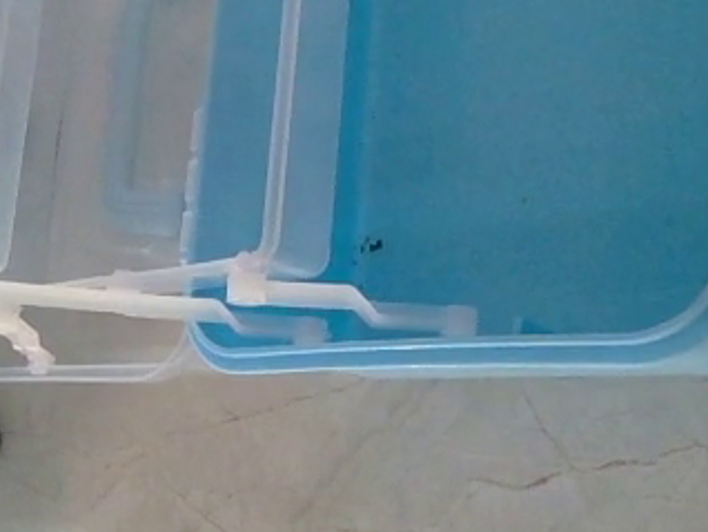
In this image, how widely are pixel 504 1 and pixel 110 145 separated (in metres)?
0.200

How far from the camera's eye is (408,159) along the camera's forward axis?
0.304 metres

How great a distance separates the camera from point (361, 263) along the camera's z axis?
0.305 metres

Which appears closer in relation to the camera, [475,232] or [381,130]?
[475,232]

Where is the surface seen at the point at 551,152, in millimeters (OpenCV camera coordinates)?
(60, -34, 270)

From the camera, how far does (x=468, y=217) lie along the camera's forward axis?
28.3cm

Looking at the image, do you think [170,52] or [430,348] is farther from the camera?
[170,52]

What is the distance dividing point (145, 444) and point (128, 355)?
0.134 ft

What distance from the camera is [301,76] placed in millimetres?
215

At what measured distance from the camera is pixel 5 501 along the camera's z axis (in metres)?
0.402

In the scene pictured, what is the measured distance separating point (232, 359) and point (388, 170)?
10.4cm

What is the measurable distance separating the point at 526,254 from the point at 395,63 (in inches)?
3.63

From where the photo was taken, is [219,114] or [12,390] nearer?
[219,114]

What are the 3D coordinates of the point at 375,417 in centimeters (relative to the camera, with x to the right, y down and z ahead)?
(0.7, 5.1, 28.8)

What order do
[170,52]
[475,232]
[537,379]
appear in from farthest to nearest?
[170,52]
[475,232]
[537,379]

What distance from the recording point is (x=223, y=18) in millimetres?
270

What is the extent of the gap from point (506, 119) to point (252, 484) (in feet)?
0.508

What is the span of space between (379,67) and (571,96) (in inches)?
3.07

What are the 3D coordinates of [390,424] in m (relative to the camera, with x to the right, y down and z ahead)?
(0.012, 0.052, 0.284)

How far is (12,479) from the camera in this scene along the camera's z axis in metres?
0.403

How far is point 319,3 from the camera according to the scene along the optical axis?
22.5cm

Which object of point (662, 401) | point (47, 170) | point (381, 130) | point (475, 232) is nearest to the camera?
point (662, 401)

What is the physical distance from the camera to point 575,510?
239 millimetres
